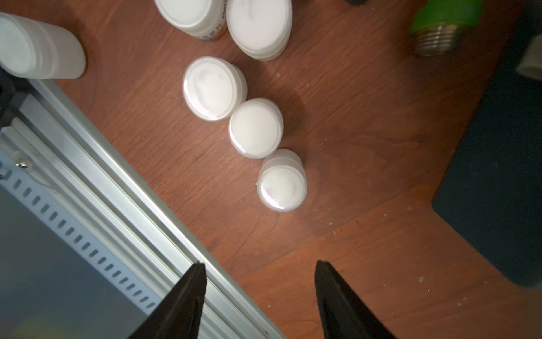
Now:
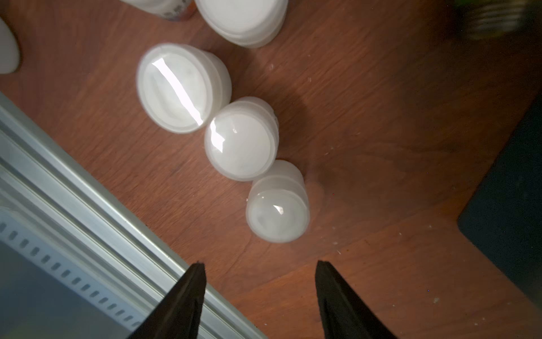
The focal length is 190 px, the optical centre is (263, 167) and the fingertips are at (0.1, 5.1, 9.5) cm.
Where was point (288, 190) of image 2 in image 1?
[291, 166]
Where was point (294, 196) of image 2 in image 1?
[295, 171]
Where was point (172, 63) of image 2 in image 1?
[209, 70]
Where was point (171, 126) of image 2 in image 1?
[204, 116]
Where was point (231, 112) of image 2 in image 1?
[250, 105]
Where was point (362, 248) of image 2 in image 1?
[353, 228]
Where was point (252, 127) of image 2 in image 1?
[264, 116]
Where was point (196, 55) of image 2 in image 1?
[226, 65]
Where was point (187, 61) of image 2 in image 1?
[220, 68]
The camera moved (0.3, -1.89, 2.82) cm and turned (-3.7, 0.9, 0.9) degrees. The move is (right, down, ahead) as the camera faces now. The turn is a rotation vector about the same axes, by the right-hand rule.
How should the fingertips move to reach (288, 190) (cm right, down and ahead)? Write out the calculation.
Same point in image 1: (291, 166)
Lens distortion: small
With the camera's turn undone = (291, 166) rotated by (3.7, -0.9, -0.9) degrees = (288, 153)
Shift in y = 153 - 190 = -37 px
Pixels from centre = 153 - 167 = -14 px
Depth = (focal length * move down - pixels from centre * move ahead) / shift = (190 * (-1.89) - (-14) * 2.82) / (-37) = (-359.1 - (-39.48)) / (-37) = -319.62 / (-37) = 8.6 cm
Right of the camera = (x - centre x) * depth / focal length = (288 - 263) * 8.6 / 190 = 1.1 cm
Down from the camera = (y - centre y) * depth / focal length = (190 - 167) * 8.6 / 190 = 1.0 cm
Offset = (right, down, depth) - fingertips = (1.1, 1.0, 8.6) - (0.1, 5.1, 9.5) = (1.0, -4.1, -0.9) cm
Between the fingers? no
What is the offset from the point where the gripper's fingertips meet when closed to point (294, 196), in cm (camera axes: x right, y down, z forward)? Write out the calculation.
Same point in image 1: (295, 171)
Lens distortion: small
With the camera's turn undone = (295, 171) rotated by (3.7, -0.9, -0.9) degrees = (292, 158)
Shift in y = 158 - 196 = -38 px
Pixels from centre = 158 - 167 = -9 px
Depth = (focal length * move down - pixels from centre * move ahead) / shift = (190 * (-1.89) - (-9) * 2.82) / (-38) = (-359.1 - (-25.38)) / (-38) = -333.72 / (-38) = 8.8 cm
Right of the camera = (x - centre x) * depth / focal length = (294 - 263) * 8.8 / 190 = 1.4 cm
Down from the camera = (y - centre y) * depth / focal length = (196 - 167) * 8.8 / 190 = 1.3 cm
Offset = (right, down, depth) - fingertips = (1.4, 1.3, 8.8) - (0.1, 5.1, 9.5) = (1.3, -3.8, -0.7) cm
Between the fingers? no
